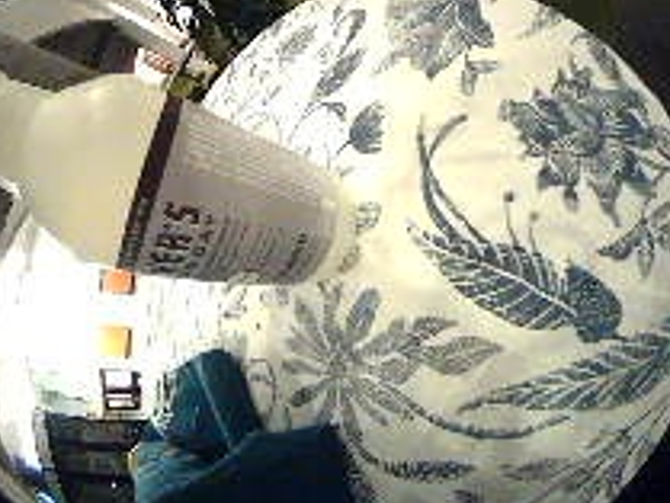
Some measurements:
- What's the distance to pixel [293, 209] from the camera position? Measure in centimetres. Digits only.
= 10.4
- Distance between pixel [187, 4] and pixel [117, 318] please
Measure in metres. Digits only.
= 5.306
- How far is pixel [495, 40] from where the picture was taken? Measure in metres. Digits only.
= 0.088
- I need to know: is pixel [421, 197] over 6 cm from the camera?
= Yes
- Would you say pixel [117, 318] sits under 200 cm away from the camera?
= No
